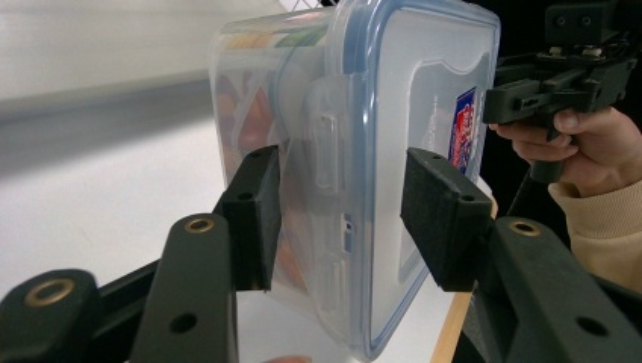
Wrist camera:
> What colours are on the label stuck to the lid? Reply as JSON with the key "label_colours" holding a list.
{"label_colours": ["blue", "red", "white"]}
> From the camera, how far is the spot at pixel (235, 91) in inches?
5.7
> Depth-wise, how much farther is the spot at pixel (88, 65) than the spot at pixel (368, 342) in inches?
3.2
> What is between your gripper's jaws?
A clear plastic container with a lid
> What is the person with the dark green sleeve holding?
The sleeve is beige, not dark green; the hand holds a black gripper device.
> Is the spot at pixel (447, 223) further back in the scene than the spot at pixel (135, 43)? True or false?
False.
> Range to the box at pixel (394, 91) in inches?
4.7
